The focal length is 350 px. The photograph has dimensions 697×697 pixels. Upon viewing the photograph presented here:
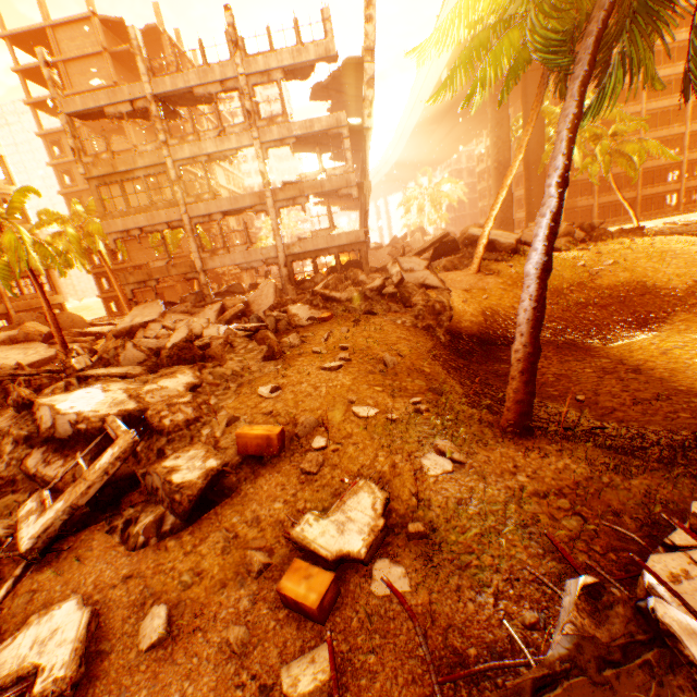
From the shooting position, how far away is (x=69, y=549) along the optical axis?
16.2 feet

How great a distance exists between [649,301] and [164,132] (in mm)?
25083

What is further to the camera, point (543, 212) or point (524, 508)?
point (543, 212)

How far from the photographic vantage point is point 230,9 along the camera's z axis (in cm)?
1736

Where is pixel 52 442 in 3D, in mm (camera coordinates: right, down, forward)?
(-6052, 1928, 7133)

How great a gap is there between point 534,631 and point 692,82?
6425 millimetres

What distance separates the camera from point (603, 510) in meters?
4.05

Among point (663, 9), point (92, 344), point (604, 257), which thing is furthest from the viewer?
point (92, 344)

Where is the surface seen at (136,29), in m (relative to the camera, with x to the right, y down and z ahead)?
(-10.77, -16.20, 17.72)

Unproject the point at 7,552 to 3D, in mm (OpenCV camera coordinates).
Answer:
(-4918, 2941, 5020)

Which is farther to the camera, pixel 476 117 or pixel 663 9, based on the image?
pixel 476 117

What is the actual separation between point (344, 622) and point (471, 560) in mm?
1394

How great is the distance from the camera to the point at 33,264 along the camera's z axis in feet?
60.3

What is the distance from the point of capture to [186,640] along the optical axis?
11.3 feet

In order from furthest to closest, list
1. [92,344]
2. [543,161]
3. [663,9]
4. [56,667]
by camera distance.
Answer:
[543,161], [92,344], [663,9], [56,667]

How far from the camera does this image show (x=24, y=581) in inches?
180

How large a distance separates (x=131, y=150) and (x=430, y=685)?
51726 millimetres

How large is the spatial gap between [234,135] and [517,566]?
2214 centimetres

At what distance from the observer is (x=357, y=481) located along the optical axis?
4.73 metres

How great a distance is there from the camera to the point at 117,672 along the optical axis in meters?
3.35

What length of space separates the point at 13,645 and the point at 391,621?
393 centimetres

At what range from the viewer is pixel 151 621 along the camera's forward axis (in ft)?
11.9

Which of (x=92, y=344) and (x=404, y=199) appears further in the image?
(x=404, y=199)
